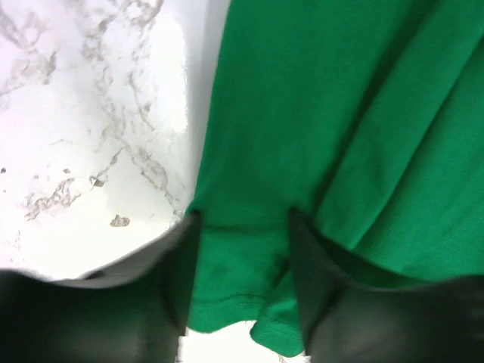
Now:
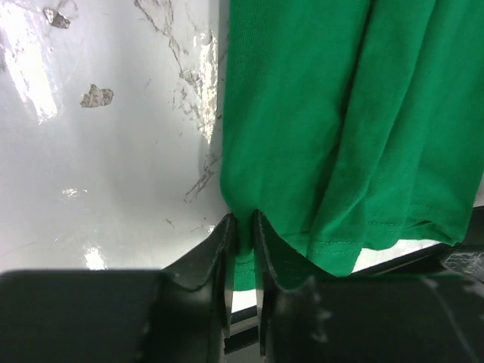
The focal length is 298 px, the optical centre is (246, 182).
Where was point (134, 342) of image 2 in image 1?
on the gripper
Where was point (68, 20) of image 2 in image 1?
[102, 182]
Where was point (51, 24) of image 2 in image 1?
[93, 185]
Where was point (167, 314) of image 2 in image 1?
on the gripper
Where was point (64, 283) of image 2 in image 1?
on the gripper
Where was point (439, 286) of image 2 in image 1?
on the gripper
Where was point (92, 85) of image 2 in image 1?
[117, 215]
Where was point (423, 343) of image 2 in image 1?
on the gripper
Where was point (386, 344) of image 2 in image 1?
on the gripper
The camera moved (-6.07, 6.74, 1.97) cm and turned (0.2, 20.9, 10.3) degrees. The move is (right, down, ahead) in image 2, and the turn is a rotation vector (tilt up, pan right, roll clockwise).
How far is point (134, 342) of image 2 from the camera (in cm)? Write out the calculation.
Match in image 1: it moves with the camera, so can't triangulate
Depth ~ 2.9 cm
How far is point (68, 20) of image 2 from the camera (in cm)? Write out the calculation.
Match in image 1: (102, 182)
Lens distortion: small
Without the rotation = (102, 182) rotated by (-0.2, -20.9, -10.3) degrees = (-66, 229)
Disparity in y = 229 - 20 = 209 px
Pixels from centre = 229 - 182 = 47 px
Depth = (focal length * move down - pixels from centre * move ahead) / disparity = (298 * 6.74 - 47 * 1.97) / 209 = (2008.52 - 92.59) / 209 = 1915.93 / 209 = 9.2 cm
